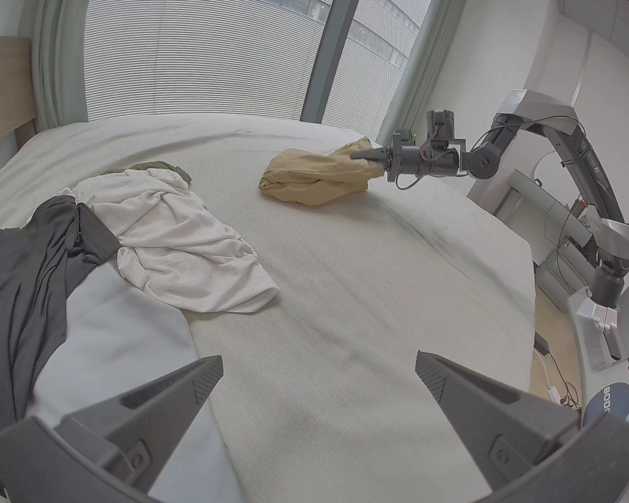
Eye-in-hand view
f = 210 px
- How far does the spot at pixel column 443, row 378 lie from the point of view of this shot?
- 6.2 cm
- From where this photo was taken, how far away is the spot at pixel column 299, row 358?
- 17.3 cm
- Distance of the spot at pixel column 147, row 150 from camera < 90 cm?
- yes
